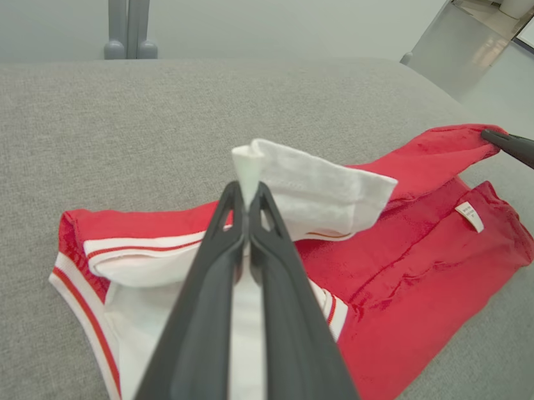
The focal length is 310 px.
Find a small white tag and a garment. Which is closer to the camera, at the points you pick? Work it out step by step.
Small white tag: pixel (465, 209), depth ≈ 31.4 cm
Garment: pixel (405, 278), depth ≈ 24.4 cm
Compare the depths: 24.4 < 31.4
Answer: garment
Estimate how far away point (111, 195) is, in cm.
22.9
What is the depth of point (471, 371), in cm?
23.3
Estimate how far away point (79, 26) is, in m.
0.570
